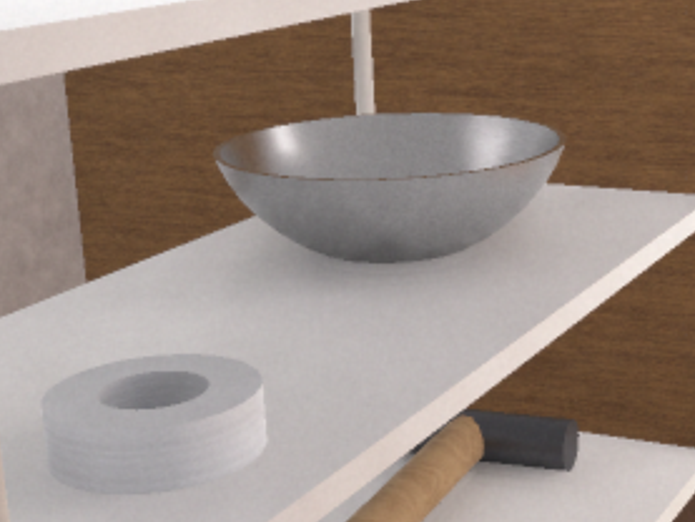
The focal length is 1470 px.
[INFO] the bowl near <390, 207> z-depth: 58.6 cm
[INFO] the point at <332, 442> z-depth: 44.2 cm
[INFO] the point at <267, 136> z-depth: 69.8 cm
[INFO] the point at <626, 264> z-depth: 61.2 cm
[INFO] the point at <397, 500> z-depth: 66.7 cm
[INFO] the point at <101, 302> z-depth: 60.0 cm
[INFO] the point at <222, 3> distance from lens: 35.5 cm
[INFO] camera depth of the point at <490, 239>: 65.8 cm
